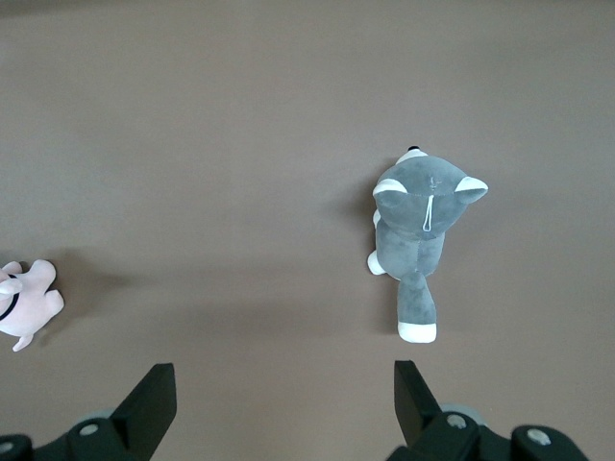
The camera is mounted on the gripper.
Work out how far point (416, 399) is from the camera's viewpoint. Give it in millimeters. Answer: 118
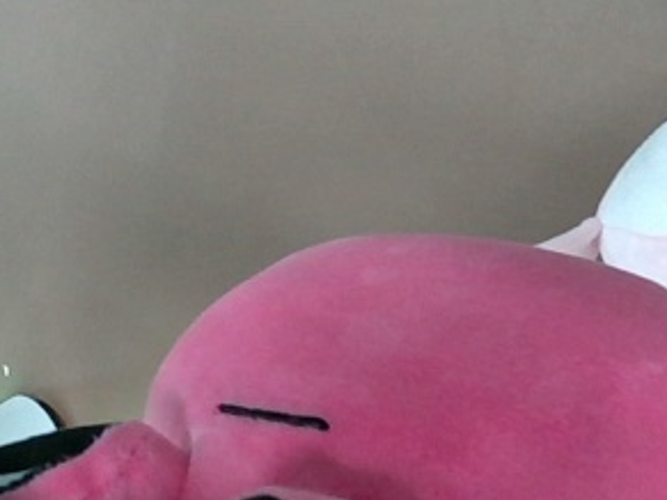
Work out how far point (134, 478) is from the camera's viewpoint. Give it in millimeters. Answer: 200
